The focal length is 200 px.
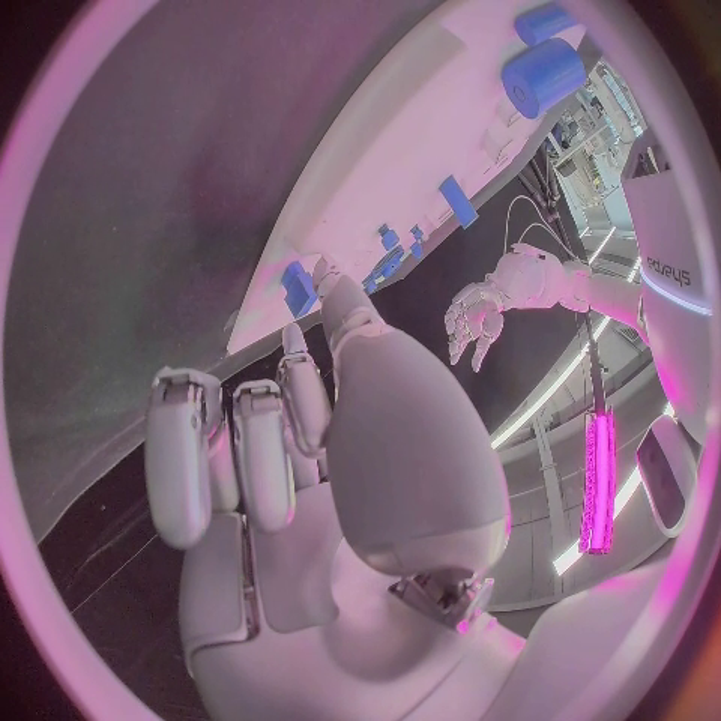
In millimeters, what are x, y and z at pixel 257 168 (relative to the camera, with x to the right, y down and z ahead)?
(-36, -58, 58)

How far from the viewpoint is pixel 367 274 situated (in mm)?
302

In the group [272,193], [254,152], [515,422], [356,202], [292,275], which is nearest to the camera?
[254,152]

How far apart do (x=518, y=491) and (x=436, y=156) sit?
3.305 metres

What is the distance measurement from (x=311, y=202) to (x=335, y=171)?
16mm

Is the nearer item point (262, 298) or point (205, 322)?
point (205, 322)

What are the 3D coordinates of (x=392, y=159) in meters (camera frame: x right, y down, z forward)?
(0.018, -0.076, 0.077)

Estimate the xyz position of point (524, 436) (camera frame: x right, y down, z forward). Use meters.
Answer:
(2.392, 0.849, 2.157)

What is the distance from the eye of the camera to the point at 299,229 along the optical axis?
90mm

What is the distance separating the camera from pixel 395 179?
94 millimetres

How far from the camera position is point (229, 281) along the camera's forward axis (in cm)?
9.9

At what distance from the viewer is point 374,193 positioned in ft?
0.312

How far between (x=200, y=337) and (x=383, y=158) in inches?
5.52

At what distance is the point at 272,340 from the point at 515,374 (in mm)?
1453

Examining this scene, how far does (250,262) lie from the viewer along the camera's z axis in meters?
0.100

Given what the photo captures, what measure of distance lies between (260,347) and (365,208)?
194 millimetres

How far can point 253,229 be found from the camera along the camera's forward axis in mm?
83

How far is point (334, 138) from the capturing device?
0.063m

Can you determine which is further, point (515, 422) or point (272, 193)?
point (515, 422)

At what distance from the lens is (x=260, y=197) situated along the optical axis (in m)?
0.070

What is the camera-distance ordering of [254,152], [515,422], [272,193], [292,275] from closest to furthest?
[254,152]
[272,193]
[292,275]
[515,422]

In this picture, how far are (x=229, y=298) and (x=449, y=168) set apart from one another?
176 mm
